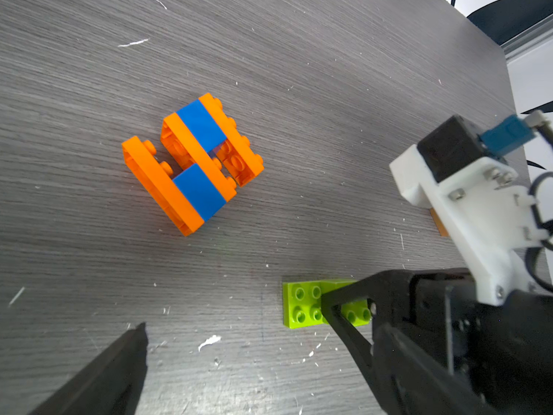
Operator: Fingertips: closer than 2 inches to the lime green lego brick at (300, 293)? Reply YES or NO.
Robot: NO
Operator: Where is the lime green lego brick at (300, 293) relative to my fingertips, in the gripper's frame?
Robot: right 1.4 inches; down 2.3 inches; forward 3.3 inches
